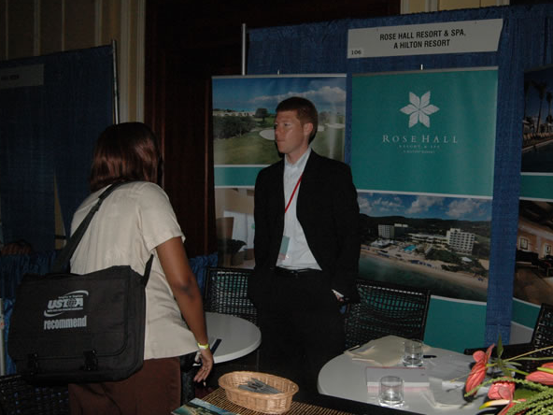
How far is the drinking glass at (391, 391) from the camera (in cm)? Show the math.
Edge pixels: (391, 375), (391, 407)
Physical size ≈ 9.8 cm
Size in the image = 407 − 375 = 32 px
Focal length ≈ 550 px
Depth = focal length × physical size ÷ size in the image = 550 × 9.8 ÷ 32 = 168.4 cm
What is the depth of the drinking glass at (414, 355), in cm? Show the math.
Edge pixels: (412, 339), (412, 367)
Physical size ≈ 10.3 cm
Size in the image = 367 − 339 = 28 px
Depth = focal length × physical size ÷ size in the image = 550 × 10.3 ÷ 28 = 202.3 cm
